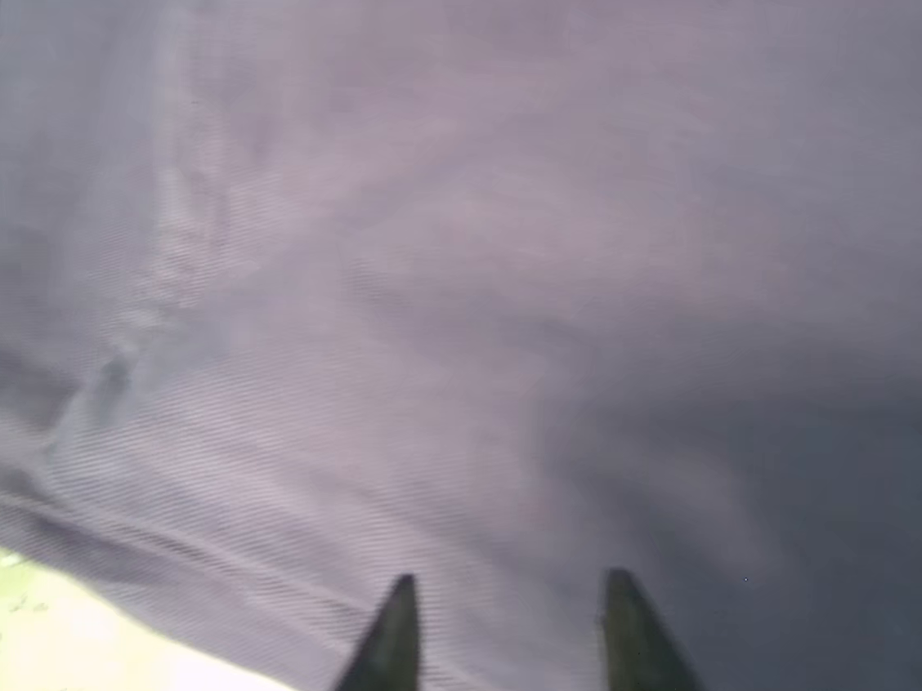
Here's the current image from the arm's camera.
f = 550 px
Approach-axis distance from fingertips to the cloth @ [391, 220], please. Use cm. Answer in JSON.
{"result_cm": 9.2}
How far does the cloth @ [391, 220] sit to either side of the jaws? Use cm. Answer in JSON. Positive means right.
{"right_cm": -3.1}
